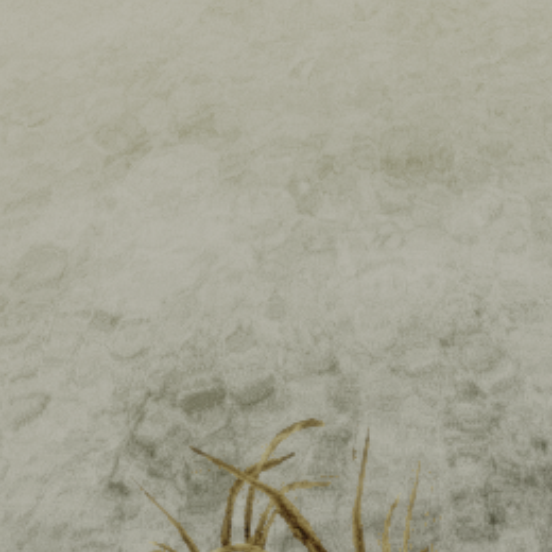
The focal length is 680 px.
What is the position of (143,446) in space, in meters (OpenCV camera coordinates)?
(-0.70, 0.89, 4.09)

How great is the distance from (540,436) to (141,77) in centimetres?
545

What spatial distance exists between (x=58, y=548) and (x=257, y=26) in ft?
18.8

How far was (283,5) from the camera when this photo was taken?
7.89 m

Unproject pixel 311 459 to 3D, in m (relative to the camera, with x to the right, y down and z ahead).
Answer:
(0.21, 0.93, 3.80)

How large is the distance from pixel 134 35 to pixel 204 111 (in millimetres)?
2106

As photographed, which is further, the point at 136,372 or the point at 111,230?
the point at 111,230

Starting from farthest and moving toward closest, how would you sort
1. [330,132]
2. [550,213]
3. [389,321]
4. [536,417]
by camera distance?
[330,132] → [550,213] → [389,321] → [536,417]

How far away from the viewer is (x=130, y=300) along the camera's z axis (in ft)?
16.2

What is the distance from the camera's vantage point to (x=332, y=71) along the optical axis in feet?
21.9

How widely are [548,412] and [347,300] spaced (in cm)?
144

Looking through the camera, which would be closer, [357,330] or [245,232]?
[357,330]

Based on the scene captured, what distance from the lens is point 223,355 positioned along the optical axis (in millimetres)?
4428

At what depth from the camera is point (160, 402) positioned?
4281 mm

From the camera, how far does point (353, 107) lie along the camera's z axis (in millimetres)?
6139

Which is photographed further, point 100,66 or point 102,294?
point 100,66

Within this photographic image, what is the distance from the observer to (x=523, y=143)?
534 cm

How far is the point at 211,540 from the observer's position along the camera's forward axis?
363 cm

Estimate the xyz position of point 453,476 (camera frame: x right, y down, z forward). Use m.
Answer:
(0.90, 0.98, 3.56)

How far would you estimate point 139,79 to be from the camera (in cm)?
718

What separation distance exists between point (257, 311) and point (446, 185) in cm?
177

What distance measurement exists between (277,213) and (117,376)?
5.45 ft

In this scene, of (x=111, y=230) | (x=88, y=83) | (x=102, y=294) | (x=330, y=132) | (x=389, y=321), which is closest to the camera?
(x=389, y=321)
